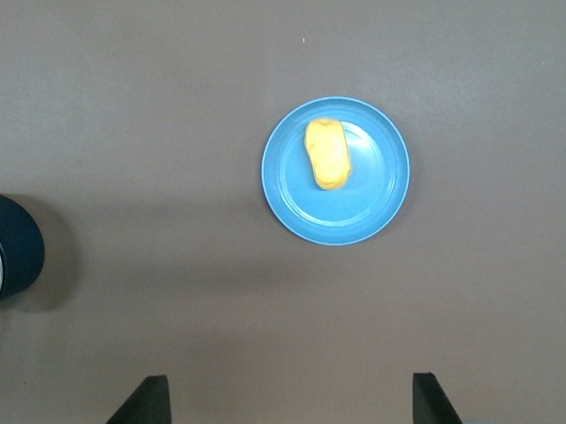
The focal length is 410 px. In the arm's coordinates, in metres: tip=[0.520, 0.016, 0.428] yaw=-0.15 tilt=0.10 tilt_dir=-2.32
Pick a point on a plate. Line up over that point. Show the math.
Plate: at (345, 215)
Going straight down, the gripper lands at: (325, 212)
Error right in the picture ~ 0.028 m
Error up in the picture ~ -0.004 m
Picture right, in the arm's axes = (cos(yaw), sin(yaw)) = (cos(-0.15), sin(-0.15)) = (0.989, -0.149)
Picture up, in the arm's axes = (-sin(yaw), cos(yaw)) = (0.149, 0.989)
Move = error right * picture right + error up * picture up = 0.028 * (0.989, -0.149) + (-0.004) * (0.149, 0.989) = (0.027, -0.008) m
Goal = tip + move = (0.520, 0.016) + (0.027, -0.008) = (0.547, 0.008) m
Distance to move = sqrt(0.027**2 + (-0.008)**2) = 0.028 m
Lined up before the move (within 0.02 m)? 0.028 >= 0.02, so no
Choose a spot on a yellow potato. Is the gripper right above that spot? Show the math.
Yellow potato: at (324, 138)
Going straight down, the gripper lands at: (325, 212)
Error right in the picture ~ 0.001 m
Error up in the picture ~ 0.100 m
Picture right, in the arm's axes = (cos(yaw), sin(yaw)) = (cos(-0.15), sin(-0.15)) = (0.989, -0.149)
Picture up, in the arm's axes = (-sin(yaw), cos(yaw)) = (0.149, 0.989)
Move = error right * picture right + error up * picture up = 0.001 * (0.989, -0.149) + 0.100 * (0.149, 0.989) = (0.016, 0.099) m
Goal = tip + move = (0.520, 0.016) + (0.016, 0.099) = (0.536, 0.115) m
Distance to move = sqrt(0.016**2 + 0.099**2) = 0.100 m
Lined up (within 0.02 m)? 0.100 >= 0.02, so no
